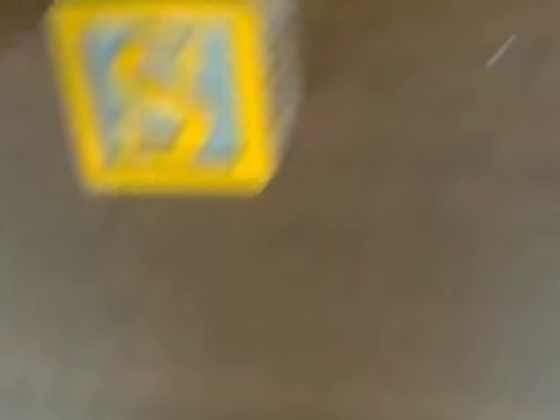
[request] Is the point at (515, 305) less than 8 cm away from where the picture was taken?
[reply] no
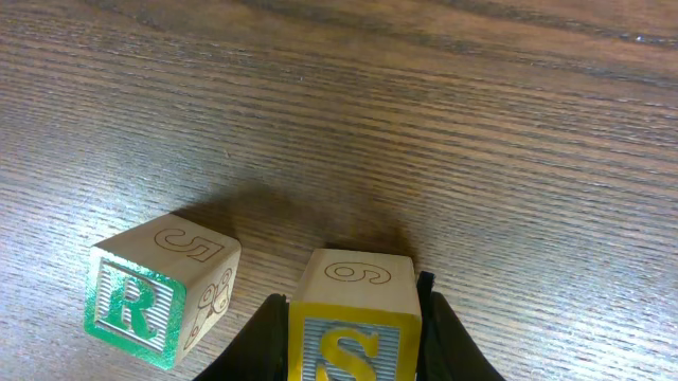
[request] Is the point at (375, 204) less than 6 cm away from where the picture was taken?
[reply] no
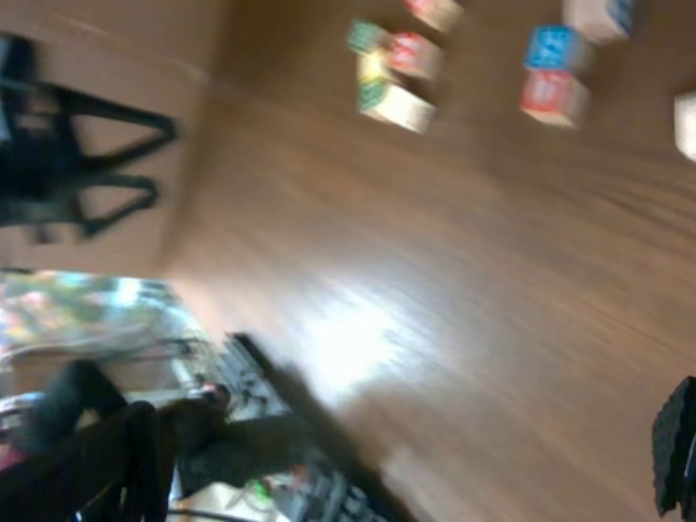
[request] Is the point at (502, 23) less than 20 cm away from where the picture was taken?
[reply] no
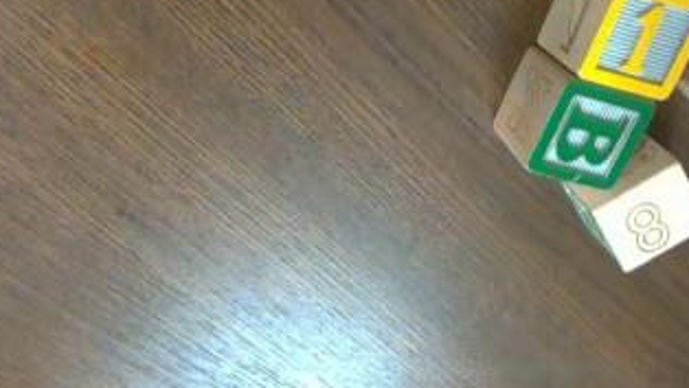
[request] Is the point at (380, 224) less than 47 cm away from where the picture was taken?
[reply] yes
